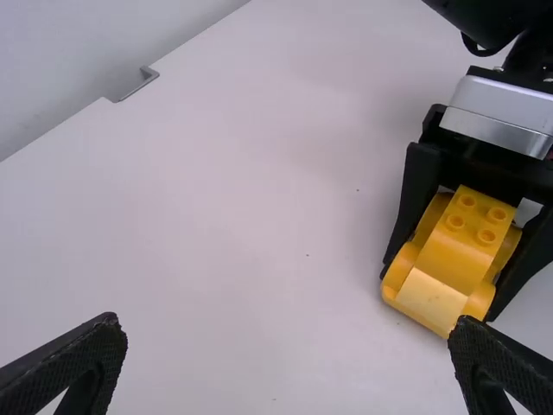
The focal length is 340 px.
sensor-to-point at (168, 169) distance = 31.4 cm.
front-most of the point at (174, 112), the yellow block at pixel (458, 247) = The yellow block at pixel (458, 247).
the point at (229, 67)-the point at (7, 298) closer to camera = The point at (7, 298).
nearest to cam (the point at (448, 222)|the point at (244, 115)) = The point at (448, 222).
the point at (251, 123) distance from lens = 33.9 cm.
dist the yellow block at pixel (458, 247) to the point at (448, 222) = 1.4 cm.
